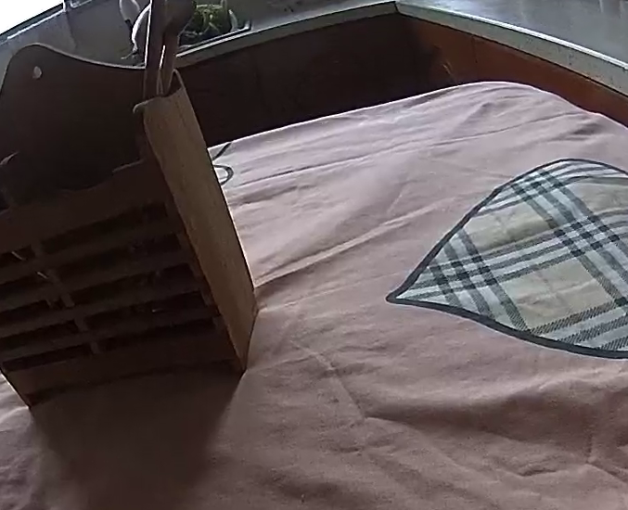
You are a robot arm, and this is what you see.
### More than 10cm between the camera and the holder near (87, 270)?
Yes.

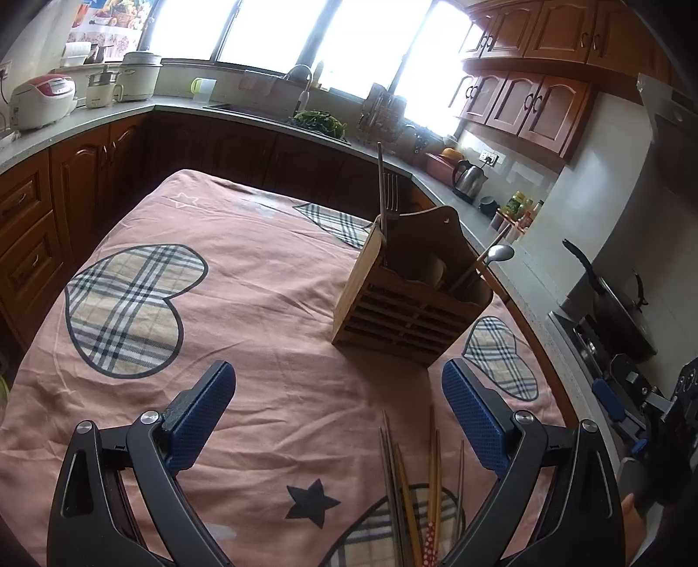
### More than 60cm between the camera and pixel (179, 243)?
No.

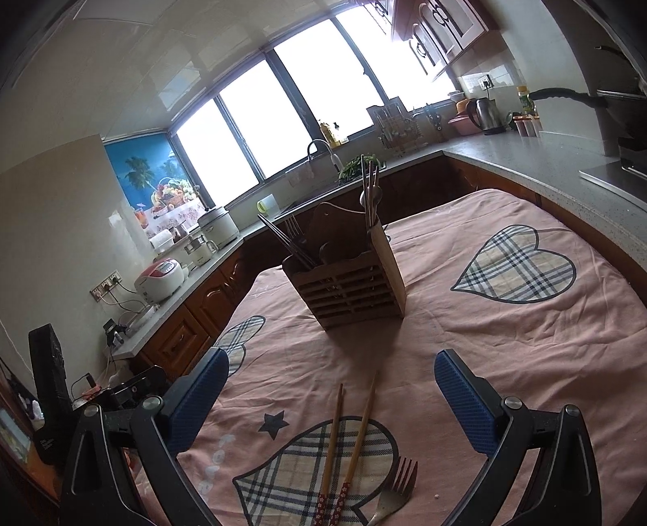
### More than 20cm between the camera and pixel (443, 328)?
Yes.

